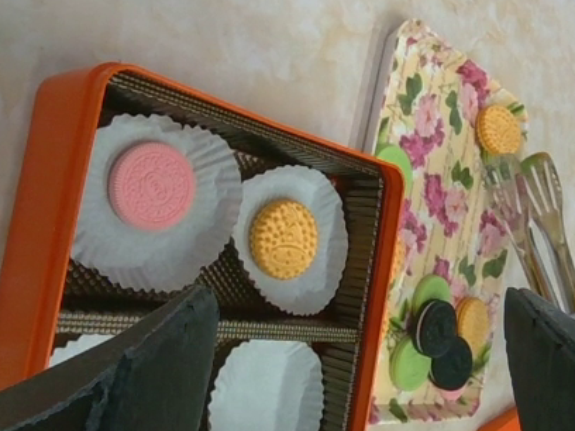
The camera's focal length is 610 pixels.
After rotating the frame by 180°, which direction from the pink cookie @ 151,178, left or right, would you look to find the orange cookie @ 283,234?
left
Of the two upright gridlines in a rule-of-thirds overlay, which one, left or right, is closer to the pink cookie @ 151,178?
left
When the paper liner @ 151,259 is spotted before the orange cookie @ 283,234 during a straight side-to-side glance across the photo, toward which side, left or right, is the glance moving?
right
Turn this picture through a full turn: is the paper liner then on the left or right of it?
left
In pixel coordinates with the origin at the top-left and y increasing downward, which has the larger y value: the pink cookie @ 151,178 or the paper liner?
the paper liner
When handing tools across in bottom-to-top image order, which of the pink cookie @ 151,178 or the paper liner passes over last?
the pink cookie
